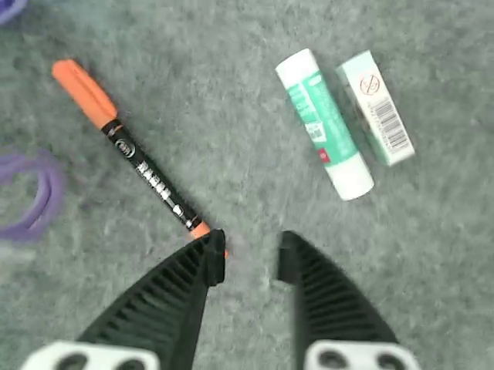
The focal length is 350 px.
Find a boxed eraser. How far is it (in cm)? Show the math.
Pixel: (374, 107)
Edges: (351, 58), (402, 160)
Apparent size = √((402 − 351)² + (160 − 58)²) = 114 px
Real size ≈ 6.0 cm
Distance = focal length × real size / apparent size = 350 × 6.0 / 114 = 18.4 cm
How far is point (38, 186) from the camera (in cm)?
20.5
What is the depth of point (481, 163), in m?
0.203
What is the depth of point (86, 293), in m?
0.217
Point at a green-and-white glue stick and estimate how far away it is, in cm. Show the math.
Pixel: (324, 124)
Edges: (291, 56), (361, 196)
Apparent size = √((361 − 291)² + (196 − 56)²) = 157 px
Real size ≈ 8.3 cm
Distance = focal length × real size / apparent size = 350 × 8.3 / 157 = 18.5 cm
